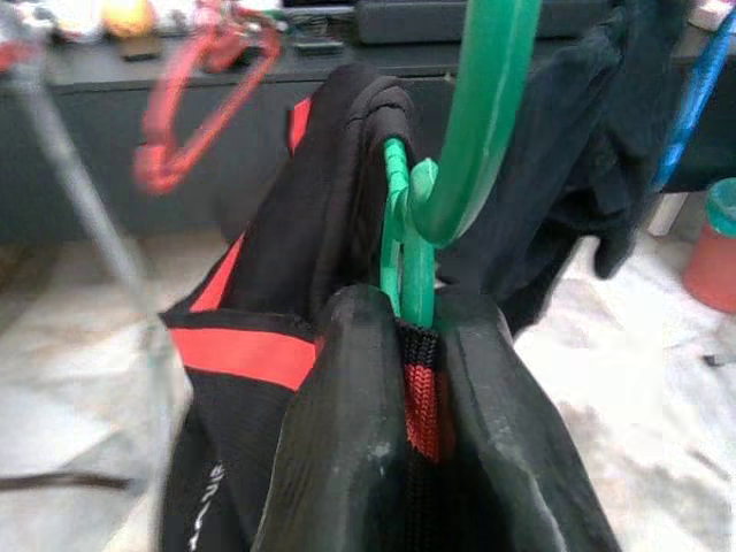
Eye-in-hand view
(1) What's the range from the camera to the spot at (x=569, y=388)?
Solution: 37.8 in.
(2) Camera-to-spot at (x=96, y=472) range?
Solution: 31.8 in.
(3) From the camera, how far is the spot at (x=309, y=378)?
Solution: 2.7 in.
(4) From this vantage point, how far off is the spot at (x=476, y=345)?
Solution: 2.7 in.
